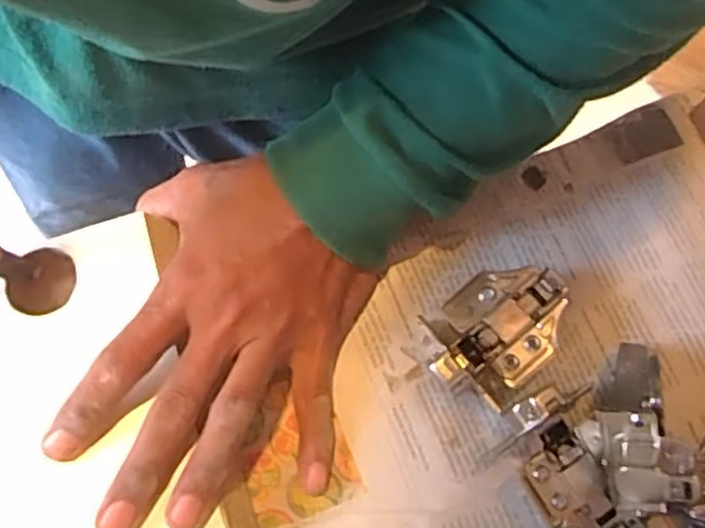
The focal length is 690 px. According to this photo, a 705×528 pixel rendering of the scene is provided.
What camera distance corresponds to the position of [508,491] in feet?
1.05

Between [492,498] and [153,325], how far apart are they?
0.17 m

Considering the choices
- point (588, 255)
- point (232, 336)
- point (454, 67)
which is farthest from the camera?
point (588, 255)

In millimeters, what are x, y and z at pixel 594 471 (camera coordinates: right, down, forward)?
(110, 94, 302)

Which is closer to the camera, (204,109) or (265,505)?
(265,505)

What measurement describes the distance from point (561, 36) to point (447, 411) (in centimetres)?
18.0

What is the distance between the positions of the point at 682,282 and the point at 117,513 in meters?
0.29

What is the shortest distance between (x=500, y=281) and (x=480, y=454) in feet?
0.28

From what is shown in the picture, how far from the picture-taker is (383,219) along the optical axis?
0.33 meters

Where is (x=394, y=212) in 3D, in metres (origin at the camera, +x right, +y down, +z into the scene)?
(0.020, -0.024, 0.324)

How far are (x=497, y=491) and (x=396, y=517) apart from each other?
50 mm

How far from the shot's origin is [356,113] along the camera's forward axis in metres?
0.30

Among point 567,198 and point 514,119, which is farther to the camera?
point 567,198

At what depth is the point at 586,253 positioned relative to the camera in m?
0.36

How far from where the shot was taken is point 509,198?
0.37 meters

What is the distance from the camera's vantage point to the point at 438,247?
36.5 centimetres

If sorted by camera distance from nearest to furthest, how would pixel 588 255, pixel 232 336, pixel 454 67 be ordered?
pixel 454 67, pixel 232 336, pixel 588 255

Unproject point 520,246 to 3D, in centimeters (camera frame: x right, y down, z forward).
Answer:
(8.9, -0.9, 36.0)

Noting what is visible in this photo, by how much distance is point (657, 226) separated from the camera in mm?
359

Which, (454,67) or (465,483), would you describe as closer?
(454,67)

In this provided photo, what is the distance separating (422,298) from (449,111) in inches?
4.12

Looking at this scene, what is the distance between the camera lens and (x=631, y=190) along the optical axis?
36.7cm

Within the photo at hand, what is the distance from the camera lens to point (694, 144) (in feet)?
1.23
